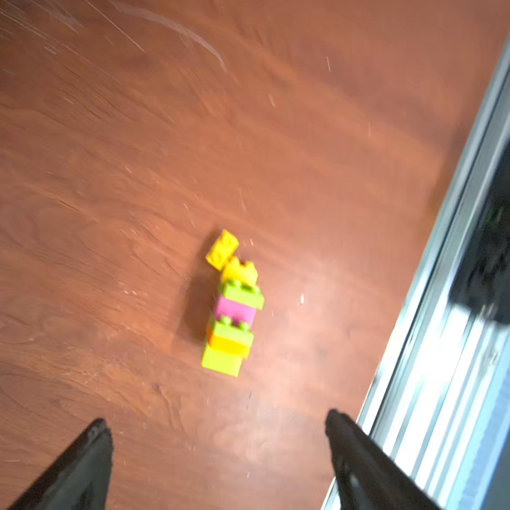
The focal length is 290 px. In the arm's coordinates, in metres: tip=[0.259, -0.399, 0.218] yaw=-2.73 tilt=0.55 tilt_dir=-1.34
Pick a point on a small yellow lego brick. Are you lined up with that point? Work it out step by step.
Small yellow lego brick: at (222, 250)
Where the gripper would land: (203, 329)
Gap right in the picture ≈ 0.020 m
Gap up in the picture ≈ 0.075 m
Picture right, in the arm's axes = (cos(yaw), sin(yaw)) = (cos(-2.73), sin(-2.73)) = (-0.916, -0.400)
Picture up, in the arm's axes = (-sin(yaw), cos(yaw)) = (0.400, -0.916)
Move = gap right * picture right + gap up * picture up = 0.020 * (-0.916, -0.400) + 0.075 * (0.400, -0.916) = (0.012, -0.077) m
Goal = tip + move = (0.259, -0.399) + (0.012, -0.077) = (0.271, -0.476) m
Distance to move = sqrt(0.012^2 + (-0.077)^2) = 0.078 m
Lined up (within 0.02 m)? 0.078 >= 0.02, so no
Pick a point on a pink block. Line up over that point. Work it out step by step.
Pink block: at (239, 312)
Where the gripper would land: (203, 329)
Gap right in the picture ≈ 0.032 m
Gap up in the picture ≈ 0.020 m
Picture right, in the arm's axes = (cos(yaw), sin(yaw)) = (cos(-2.73), sin(-2.73)) = (-0.916, -0.400)
Picture up, in the arm's axes = (-sin(yaw), cos(yaw)) = (0.400, -0.916)
Move = gap right * picture right + gap up * picture up = 0.032 * (-0.916, -0.400) + 0.020 * (0.400, -0.916) = (-0.021, -0.031) m
Goal = tip + move = (0.259, -0.399) + (-0.021, -0.031) = (0.238, -0.430) m
Distance to move = sqrt((-0.021)^2 + (-0.031)^2) = 0.037 m
Lined up before the move (within 0.02 m)? 0.037 >= 0.02, so no
